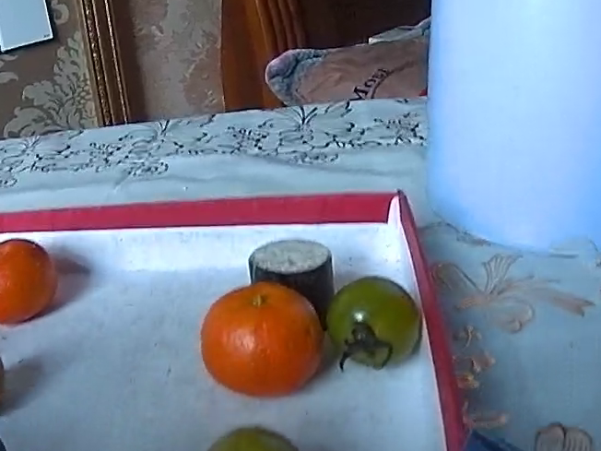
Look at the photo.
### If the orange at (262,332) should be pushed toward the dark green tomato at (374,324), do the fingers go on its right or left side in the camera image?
left

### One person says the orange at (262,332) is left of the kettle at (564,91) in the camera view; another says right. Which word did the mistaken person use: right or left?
right

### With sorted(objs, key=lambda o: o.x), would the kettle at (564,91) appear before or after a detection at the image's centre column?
after

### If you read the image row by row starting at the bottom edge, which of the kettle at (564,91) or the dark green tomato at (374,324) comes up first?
the dark green tomato

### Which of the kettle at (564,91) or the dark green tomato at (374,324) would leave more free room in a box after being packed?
the dark green tomato

